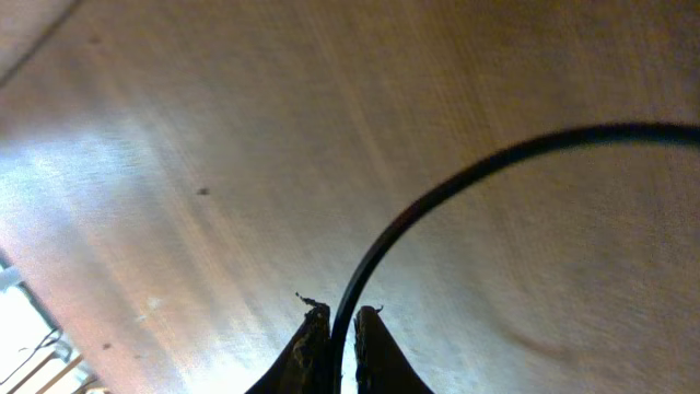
How far is the spot at pixel (x=377, y=118) from where the picture was taken?
A. 4.3 cm B. 6.4 cm C. 13.9 cm D. 9.4 cm
Answer: C.
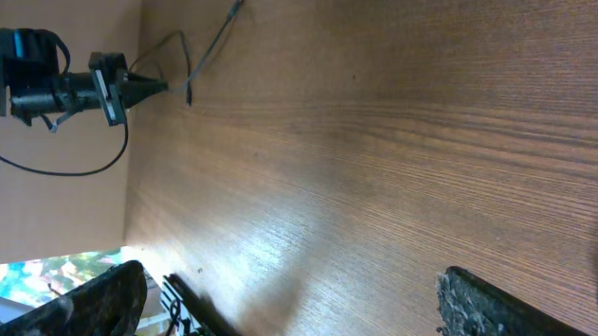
How far is the spot at pixel (x=259, y=325) from where the picture was taken?
A. 41.5 cm B. 19.1 cm
Answer: A.
